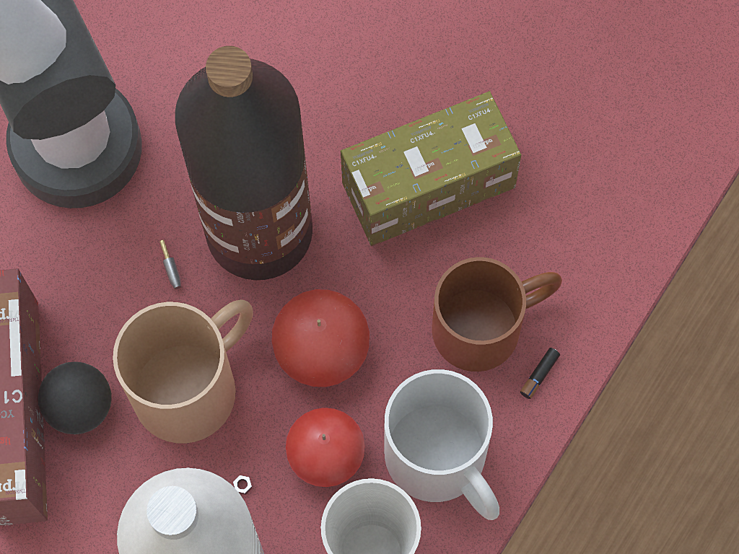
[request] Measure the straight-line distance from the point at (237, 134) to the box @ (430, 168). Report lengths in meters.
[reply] 0.24 m
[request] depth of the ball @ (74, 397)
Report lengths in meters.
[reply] 1.39 m
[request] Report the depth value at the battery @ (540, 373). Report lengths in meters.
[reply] 1.44 m
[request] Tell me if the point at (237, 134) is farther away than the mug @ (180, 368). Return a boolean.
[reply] false
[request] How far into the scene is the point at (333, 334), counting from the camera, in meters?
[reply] 1.39 m
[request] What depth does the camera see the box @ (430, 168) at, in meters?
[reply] 1.43 m
